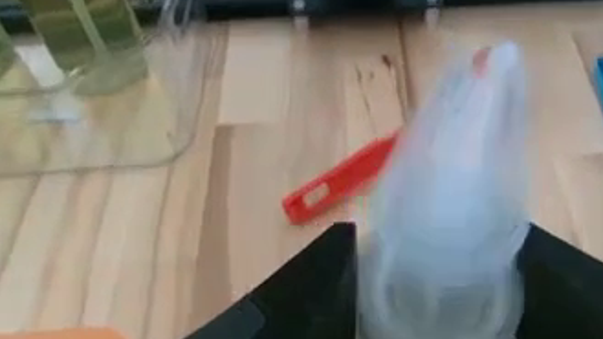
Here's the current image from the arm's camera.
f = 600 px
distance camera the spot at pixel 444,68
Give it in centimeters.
45
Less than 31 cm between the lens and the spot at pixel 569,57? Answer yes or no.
No
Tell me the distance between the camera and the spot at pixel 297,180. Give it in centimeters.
40
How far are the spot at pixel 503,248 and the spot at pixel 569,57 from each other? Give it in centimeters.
40
